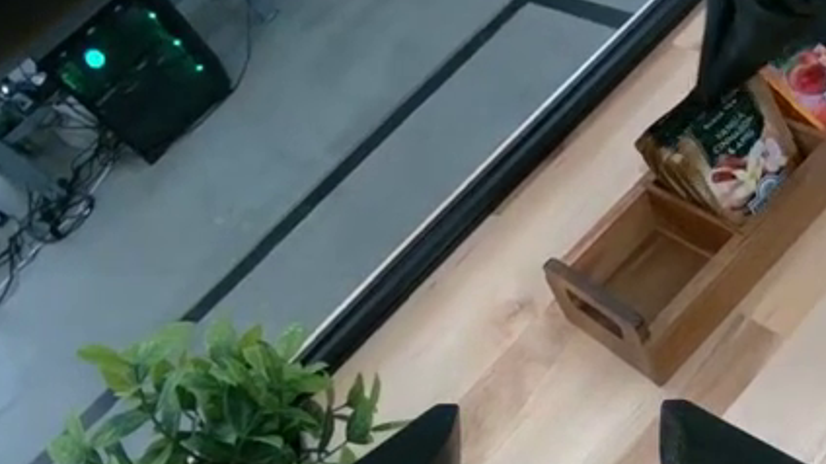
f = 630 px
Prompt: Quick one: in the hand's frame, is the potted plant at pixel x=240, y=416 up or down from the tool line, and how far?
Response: 8.4 centimetres down.

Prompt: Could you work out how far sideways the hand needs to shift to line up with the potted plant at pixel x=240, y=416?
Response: 13.4 centimetres left.

